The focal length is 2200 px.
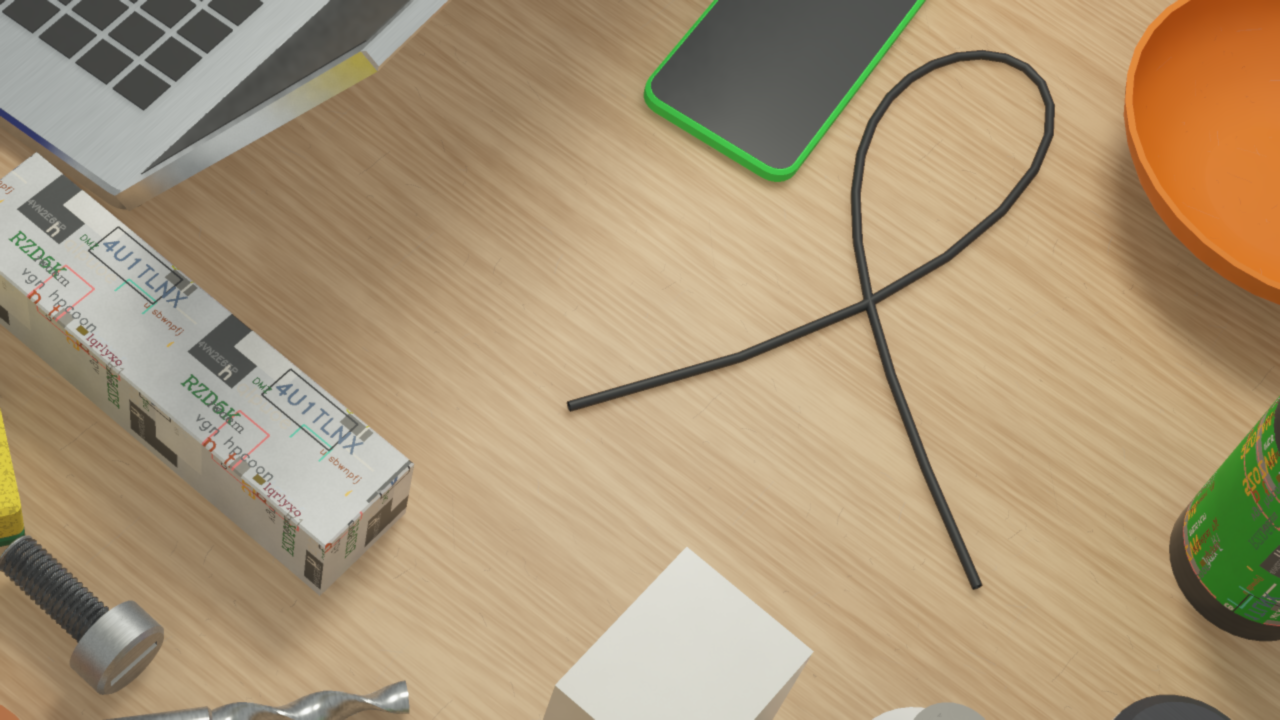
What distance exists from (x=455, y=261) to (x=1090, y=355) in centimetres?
26.1

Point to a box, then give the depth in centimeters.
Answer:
[192,380], 77.7 centimeters

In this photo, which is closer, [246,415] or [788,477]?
[246,415]

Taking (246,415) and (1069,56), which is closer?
(246,415)

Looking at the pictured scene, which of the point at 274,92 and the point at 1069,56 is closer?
the point at 274,92

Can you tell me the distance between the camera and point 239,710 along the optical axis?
75.1 centimetres

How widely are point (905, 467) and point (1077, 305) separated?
114mm

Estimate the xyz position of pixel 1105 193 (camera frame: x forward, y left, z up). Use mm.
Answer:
(944, -199, 71)

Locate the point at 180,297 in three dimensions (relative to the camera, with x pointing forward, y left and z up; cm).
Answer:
(79.4, 16.5, 2.3)

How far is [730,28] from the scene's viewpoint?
37.17 inches

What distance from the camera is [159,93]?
2.856 feet

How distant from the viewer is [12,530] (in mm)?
767

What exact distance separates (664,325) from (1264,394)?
25.0 centimetres

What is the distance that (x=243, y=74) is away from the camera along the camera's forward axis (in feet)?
2.898

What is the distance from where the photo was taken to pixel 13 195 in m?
0.803

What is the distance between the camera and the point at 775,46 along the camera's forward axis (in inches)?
37.13

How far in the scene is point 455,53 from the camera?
0.922 meters

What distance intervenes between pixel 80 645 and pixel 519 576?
0.159 meters
